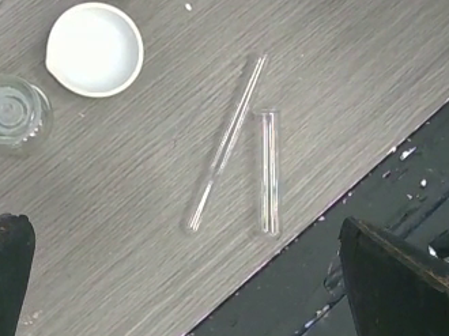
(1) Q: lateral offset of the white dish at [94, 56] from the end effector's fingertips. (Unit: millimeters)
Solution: Left: 66 mm.
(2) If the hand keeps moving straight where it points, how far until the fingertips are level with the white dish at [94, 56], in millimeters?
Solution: 213 mm.
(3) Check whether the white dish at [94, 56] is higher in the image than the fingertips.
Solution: Yes.
